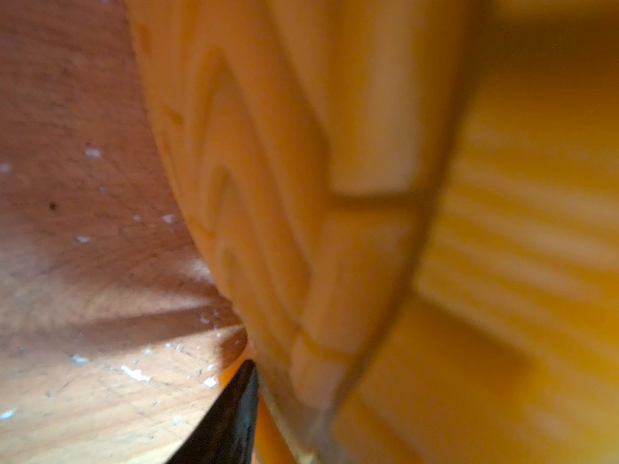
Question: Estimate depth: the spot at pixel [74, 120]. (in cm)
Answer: 5.9 cm

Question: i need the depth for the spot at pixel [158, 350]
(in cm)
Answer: 9.7 cm

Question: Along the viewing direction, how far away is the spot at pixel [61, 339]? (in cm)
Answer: 7.9 cm

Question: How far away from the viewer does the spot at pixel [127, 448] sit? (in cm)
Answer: 11.0 cm

